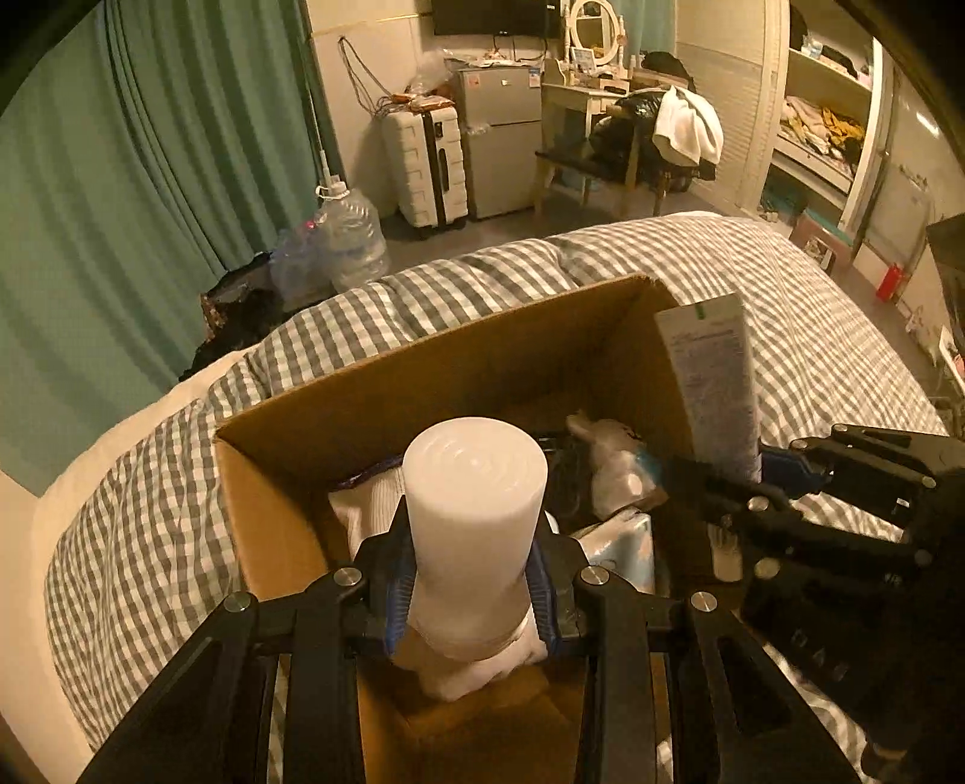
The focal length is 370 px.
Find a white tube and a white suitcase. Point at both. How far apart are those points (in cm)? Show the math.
White tube: at (474, 474), depth ~ 8.2 cm
White suitcase: at (423, 148), depth ~ 124.3 cm
Offset across the image ~ 111.9 cm
Depth offset = 124.3 - 8.2 = 116.1 cm
Total distance = sqrt(offset across the image**2 + depth offset**2) = sqrt(111.9**2 + 116.1**2) = 161.2 cm
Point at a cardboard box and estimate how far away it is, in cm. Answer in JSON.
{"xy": [588, 350], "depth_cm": 21.0}
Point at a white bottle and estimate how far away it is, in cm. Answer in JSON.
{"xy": [350, 232], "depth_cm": 121.6}
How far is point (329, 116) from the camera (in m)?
1.260
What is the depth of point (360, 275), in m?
1.377
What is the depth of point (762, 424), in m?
0.235
